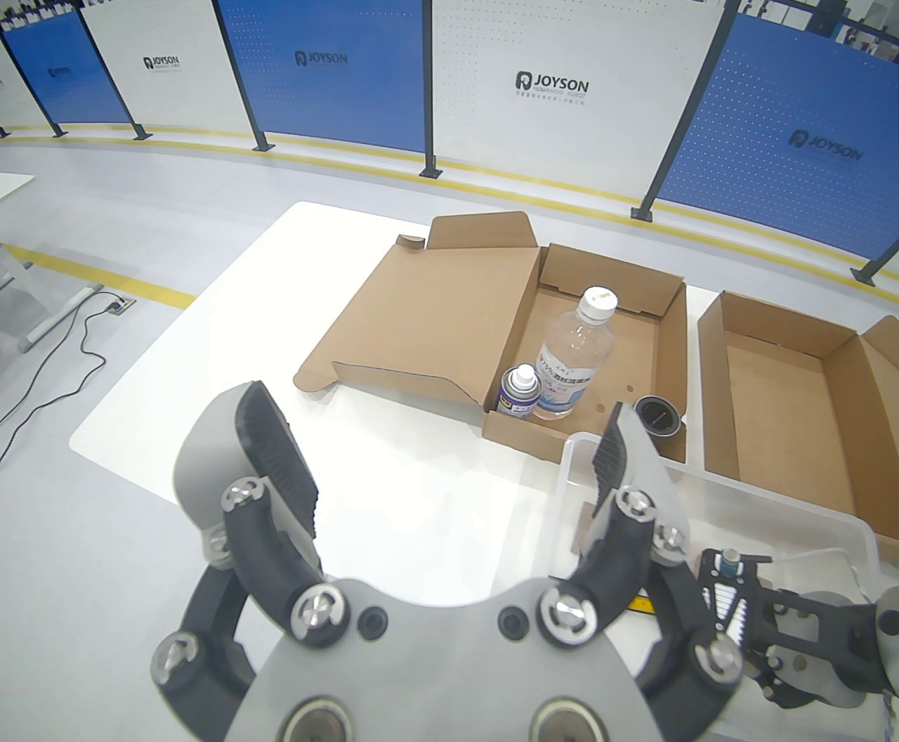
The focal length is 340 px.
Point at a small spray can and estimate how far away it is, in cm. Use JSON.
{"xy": [520, 392], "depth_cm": 34.2}
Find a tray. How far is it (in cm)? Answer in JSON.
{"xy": [749, 517], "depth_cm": 32.5}
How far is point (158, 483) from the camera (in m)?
0.390
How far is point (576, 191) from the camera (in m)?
2.208
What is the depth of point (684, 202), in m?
2.014
